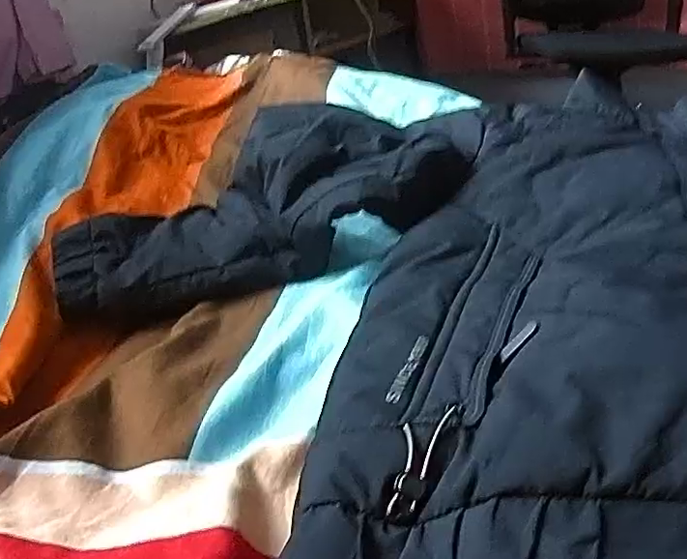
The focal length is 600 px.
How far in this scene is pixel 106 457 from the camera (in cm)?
32.0

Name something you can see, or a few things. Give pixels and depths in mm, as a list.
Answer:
- dark navy padded jacket (624,349): 230 mm

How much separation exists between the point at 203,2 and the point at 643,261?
1.31m

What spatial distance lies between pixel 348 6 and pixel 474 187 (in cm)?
97.4

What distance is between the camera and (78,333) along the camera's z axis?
0.49m

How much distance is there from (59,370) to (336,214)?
25.9cm

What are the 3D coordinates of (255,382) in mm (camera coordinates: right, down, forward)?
(-57, 63, 371)

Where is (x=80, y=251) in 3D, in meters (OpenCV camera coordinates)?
(-0.248, -0.037, 0.521)

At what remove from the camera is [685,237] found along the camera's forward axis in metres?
0.35

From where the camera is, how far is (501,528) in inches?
7.31

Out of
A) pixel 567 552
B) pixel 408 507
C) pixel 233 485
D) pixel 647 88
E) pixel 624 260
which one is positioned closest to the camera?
pixel 567 552

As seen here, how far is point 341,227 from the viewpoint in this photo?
0.55 m

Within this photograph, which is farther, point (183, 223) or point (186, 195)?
point (186, 195)

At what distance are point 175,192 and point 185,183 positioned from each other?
0.86 inches

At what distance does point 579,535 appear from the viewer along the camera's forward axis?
176 mm

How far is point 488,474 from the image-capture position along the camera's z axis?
0.20 metres

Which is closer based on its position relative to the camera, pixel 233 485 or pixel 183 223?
pixel 233 485

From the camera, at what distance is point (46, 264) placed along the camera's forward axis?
525 millimetres
